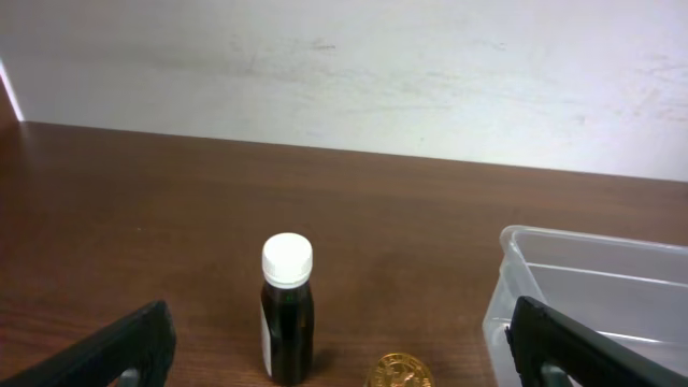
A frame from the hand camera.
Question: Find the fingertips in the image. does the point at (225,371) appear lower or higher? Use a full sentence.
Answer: The point at (225,371) is lower in the image.

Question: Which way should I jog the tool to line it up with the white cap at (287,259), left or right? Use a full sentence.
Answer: The white cap at (287,259) lies to the gripper's left.

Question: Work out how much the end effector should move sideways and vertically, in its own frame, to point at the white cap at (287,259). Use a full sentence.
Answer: In the gripper's own frame, pointing the fingers straight at the white cap at (287,259) calls for a shift of 1 inch to the left and 2 inches down.

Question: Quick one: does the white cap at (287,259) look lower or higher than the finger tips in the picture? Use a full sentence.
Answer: The white cap at (287,259) is higher in the picture.

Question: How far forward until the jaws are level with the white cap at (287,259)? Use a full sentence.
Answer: The along-axis distance from the fingertips to the white cap at (287,259) works out to 4 inches.

